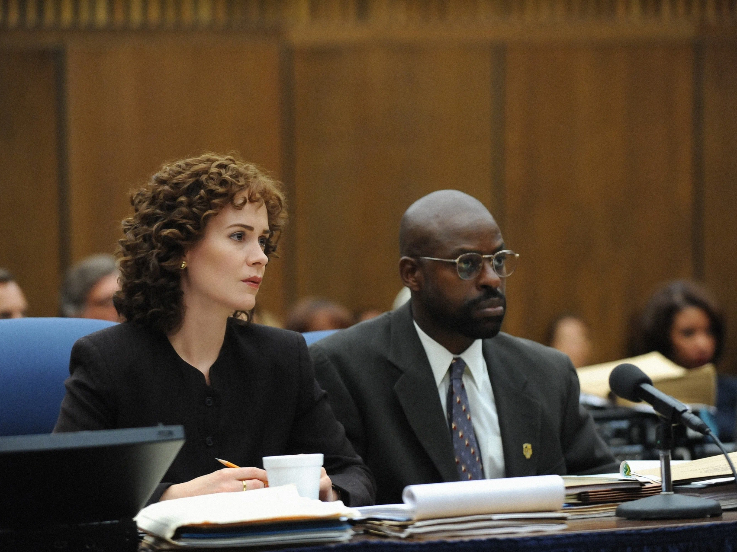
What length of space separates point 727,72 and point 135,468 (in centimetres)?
1030

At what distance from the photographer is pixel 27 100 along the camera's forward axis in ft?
38.8

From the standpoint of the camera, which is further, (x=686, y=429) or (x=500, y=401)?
(x=686, y=429)

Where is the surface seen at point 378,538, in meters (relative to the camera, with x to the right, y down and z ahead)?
(0.02, 0.41, 3.16)

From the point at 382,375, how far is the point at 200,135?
276 inches

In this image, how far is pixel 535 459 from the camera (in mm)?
5031

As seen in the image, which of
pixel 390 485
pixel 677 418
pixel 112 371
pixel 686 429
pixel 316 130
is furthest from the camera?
pixel 316 130

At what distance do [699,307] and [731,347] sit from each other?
9.73 ft

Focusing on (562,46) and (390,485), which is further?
(562,46)

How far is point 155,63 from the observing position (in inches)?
467

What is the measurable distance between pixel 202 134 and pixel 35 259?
3.99 ft

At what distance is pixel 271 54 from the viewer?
1210 cm

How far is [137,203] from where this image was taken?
4579mm

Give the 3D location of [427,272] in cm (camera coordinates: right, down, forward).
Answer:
(15, -1, 527)

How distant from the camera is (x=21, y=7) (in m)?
11.8

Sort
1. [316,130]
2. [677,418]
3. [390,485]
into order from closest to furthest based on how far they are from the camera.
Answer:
1. [677,418]
2. [390,485]
3. [316,130]

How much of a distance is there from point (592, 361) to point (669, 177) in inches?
48.7

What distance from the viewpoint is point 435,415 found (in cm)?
498

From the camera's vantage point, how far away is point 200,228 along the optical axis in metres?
4.34

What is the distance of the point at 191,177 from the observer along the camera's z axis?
174 inches

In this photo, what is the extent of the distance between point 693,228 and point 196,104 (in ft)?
10.5

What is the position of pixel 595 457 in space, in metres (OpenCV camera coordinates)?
(0.57, 0.46, 5.16)

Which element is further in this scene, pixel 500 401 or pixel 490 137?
pixel 490 137
